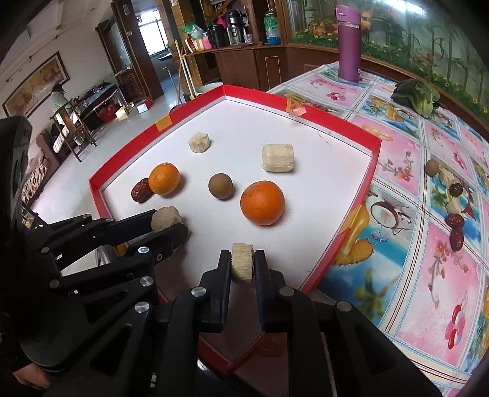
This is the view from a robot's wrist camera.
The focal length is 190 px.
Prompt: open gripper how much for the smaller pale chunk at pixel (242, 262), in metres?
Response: I'd say 0.012 metres.

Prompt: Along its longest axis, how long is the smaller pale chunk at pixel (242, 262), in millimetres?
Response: Around 24 millimetres, longest side.

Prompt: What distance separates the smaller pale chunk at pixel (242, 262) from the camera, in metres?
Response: The camera is 0.107 metres from the smaller pale chunk at pixel (242, 262).

